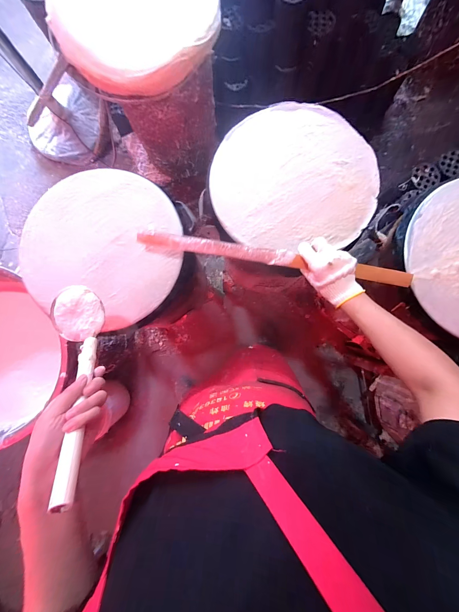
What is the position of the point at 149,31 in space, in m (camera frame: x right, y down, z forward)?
(-0.188, -0.647, 0.560)

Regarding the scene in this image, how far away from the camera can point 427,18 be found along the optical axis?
1.206 m

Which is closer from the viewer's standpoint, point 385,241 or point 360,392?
point 385,241

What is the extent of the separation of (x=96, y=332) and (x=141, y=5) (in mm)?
759

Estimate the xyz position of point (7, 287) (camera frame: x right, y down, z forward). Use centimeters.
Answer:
(-76.2, -6.2, 81.4)

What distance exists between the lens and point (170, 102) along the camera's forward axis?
62.3cm

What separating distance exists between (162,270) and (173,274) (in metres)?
0.025

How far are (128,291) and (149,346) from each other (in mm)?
879

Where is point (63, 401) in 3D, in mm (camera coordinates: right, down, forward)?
(-209, 121, 298)

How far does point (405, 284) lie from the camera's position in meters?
0.489

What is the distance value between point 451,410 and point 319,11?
120.6 cm

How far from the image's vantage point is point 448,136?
4.527 ft

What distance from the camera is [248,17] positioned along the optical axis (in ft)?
2.688

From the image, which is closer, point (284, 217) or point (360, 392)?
point (284, 217)

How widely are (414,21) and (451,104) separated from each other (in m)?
0.539

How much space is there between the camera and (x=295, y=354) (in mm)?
1398

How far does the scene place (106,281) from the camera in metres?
0.525

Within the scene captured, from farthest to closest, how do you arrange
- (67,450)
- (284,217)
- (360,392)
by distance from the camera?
(360,392) > (284,217) > (67,450)

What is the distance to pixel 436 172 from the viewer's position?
2.747ft

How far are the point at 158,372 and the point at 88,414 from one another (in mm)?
1095

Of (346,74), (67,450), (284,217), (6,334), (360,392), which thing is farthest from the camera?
(360,392)

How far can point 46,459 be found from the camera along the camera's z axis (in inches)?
10.45

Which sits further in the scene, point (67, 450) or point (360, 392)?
point (360, 392)
